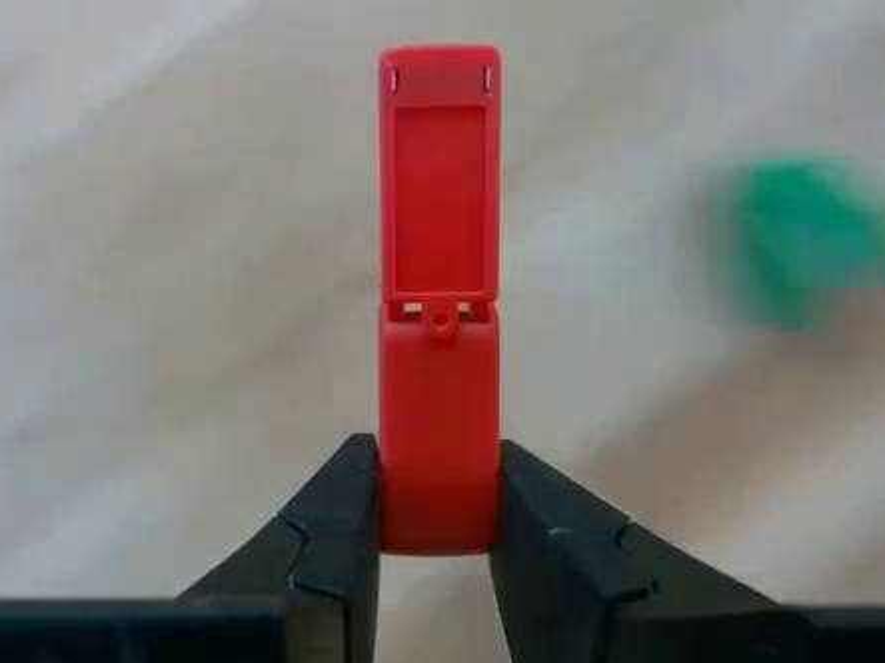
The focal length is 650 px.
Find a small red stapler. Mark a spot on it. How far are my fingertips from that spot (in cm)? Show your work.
Where the fingertips would meet: at (430, 478), depth ≈ 11.0 cm
Small red stapler: at (438, 238), depth ≈ 8.9 cm
Ahead = object depth − fingertip depth = 8.9 − 11.0 = -2.1 cm
Right of the fingertips ≈ -0.1 cm
Down from the fingertips ≈ -3.6 cm
Straight-line distance = √(ahead² + right² + down²) = √((-2.1)² + (-0.1)² + (-3.6)²) = 4.2 cm
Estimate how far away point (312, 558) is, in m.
0.066
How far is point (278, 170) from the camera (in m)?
0.152
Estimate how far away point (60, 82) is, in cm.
14.7
